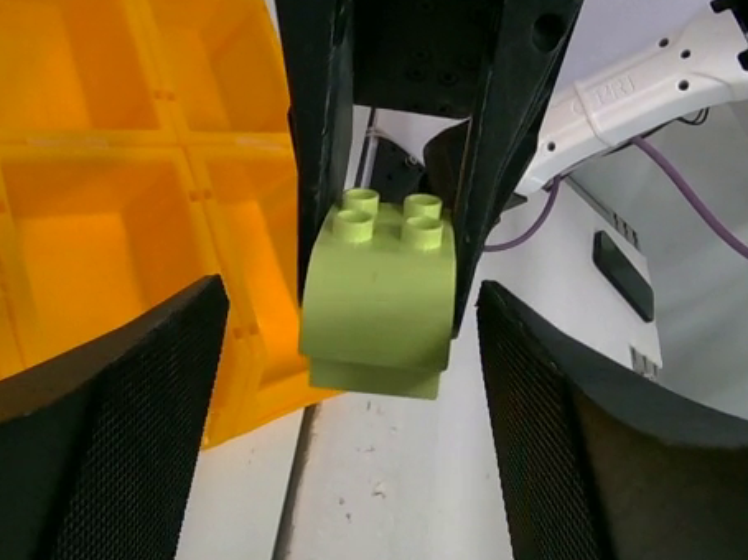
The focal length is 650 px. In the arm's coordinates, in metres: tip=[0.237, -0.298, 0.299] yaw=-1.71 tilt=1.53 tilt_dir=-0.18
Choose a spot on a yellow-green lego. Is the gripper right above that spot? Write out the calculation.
Yellow-green lego: pixel (381, 279)
Where the gripper would land: (347, 289)
Error right in the image ≈ -0.001 m
Error up in the image ≈ -0.003 m
Image right, in the arm's axes = (cos(yaw), sin(yaw)) = (cos(-1.71), sin(-1.71)) = (-0.139, -0.990)
Image up, in the arm's axes = (-sin(yaw), cos(yaw)) = (0.990, -0.139)
Move = error right · image right + error up · image up = -0.001 · (-0.139, -0.990) + (-0.003) · (0.990, -0.139) = (-0.003, 0.001) m
Target = tip + move = (0.237, -0.298) + (-0.003, 0.001) = (0.234, -0.297) m
Length of the move = √((-0.003)² + 0.001²) = 0.003 m
Lined up (within 0.02 m)? 0.003 < 0.02, so yes
